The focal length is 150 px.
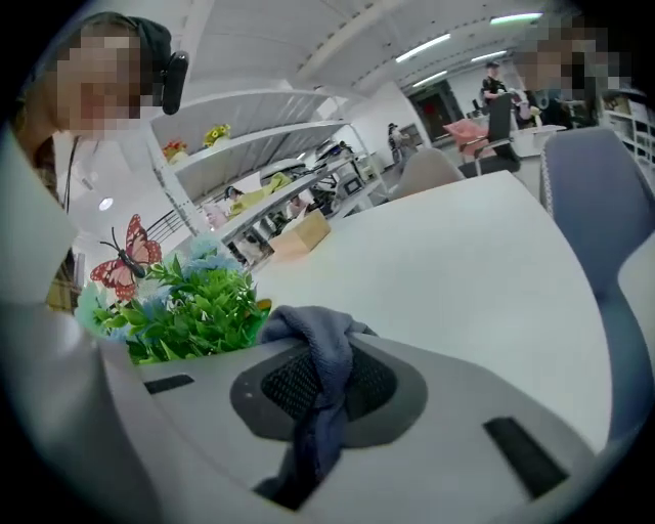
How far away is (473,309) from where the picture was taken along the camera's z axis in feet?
0.323

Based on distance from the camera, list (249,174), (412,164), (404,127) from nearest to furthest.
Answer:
1. (412,164)
2. (249,174)
3. (404,127)

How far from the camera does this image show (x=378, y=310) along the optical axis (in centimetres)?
15.9

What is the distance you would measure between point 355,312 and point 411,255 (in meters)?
0.108

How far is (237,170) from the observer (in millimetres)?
1134

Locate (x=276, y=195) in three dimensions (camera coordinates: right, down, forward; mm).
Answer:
(-343, -373, 886)

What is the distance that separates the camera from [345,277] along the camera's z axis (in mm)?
246

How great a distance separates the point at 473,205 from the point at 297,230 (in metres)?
0.393

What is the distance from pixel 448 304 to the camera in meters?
0.117

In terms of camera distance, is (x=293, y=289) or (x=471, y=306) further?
(x=293, y=289)

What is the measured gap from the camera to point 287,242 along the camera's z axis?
18.74 inches

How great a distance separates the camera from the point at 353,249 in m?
0.308

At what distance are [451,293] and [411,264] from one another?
0.067 m

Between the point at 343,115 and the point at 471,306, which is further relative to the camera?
the point at 343,115

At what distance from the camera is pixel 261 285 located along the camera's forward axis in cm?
46.1

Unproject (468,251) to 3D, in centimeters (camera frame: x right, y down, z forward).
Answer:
(15.5, -0.6, 14.4)

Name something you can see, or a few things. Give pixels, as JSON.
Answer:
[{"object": "blue-grey cloth", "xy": [321, 358]}]

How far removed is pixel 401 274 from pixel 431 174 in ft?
3.001
